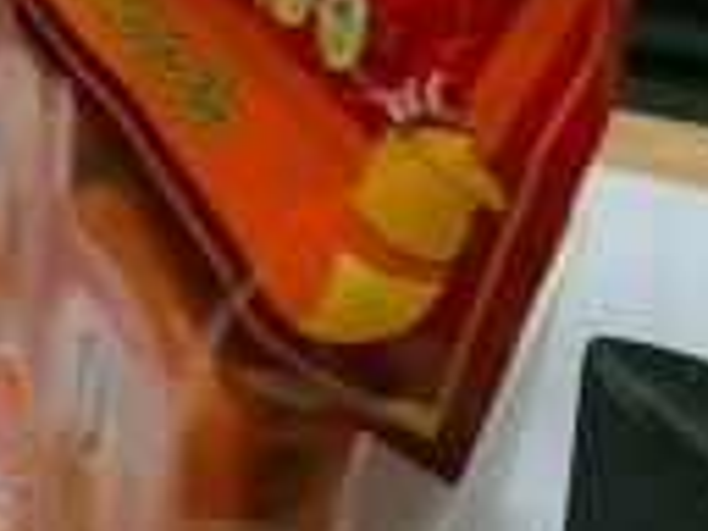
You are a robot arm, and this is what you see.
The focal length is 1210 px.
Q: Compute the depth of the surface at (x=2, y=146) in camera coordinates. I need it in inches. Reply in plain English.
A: From the viewpoint of this photo, the surface at (x=2, y=146) is 7.4 inches away.
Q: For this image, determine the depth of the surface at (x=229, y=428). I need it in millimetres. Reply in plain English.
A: In camera coordinates, the surface at (x=229, y=428) has a depth of 149 millimetres.
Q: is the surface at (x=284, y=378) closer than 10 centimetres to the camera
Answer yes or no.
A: No
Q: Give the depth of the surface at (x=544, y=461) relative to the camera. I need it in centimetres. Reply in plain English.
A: The distance between the lens and the surface at (x=544, y=461) is 34.5 centimetres.
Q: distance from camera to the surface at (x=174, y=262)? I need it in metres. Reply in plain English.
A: In camera coordinates, the surface at (x=174, y=262) has a depth of 0.157 metres.
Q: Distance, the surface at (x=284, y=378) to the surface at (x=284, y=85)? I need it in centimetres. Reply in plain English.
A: From the surface at (x=284, y=378) to the surface at (x=284, y=85) it is 3.5 centimetres.
